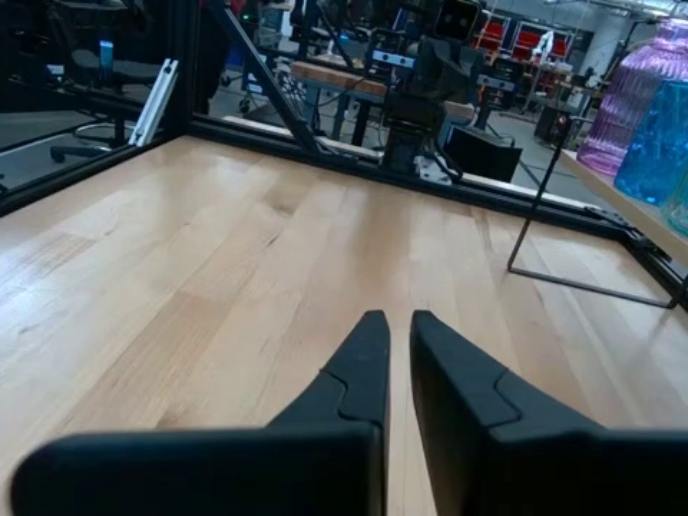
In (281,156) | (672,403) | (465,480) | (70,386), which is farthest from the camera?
(281,156)

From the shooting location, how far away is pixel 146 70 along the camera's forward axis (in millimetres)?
720

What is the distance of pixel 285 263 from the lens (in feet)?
1.46

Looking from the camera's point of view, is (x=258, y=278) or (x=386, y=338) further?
(x=258, y=278)

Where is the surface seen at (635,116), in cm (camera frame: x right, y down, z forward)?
(24.5, -11.8, 38.4)

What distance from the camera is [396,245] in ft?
1.75

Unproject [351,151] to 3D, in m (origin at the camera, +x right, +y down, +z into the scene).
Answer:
(0.013, -0.179, 0.776)

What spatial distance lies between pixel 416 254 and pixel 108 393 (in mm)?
347

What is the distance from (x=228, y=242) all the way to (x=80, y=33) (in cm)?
53.6

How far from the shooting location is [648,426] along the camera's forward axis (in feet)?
1.12

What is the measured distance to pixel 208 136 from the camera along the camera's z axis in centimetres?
74.7

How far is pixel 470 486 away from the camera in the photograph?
0.07 meters

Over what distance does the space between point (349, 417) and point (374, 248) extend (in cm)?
45.5

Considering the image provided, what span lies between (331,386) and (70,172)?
0.55m

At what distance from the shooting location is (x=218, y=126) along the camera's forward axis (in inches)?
29.56

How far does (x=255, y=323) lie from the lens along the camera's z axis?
35.3 centimetres

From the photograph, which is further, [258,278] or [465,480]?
[258,278]

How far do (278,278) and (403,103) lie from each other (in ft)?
1.27

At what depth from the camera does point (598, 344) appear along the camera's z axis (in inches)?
16.99

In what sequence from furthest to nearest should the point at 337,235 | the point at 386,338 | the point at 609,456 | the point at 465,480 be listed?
the point at 337,235 > the point at 386,338 > the point at 465,480 > the point at 609,456

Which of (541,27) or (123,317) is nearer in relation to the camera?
(123,317)

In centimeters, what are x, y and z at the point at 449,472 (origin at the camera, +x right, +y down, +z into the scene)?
(1.7, 3.5, 7.5)

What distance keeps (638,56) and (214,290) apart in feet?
1.33
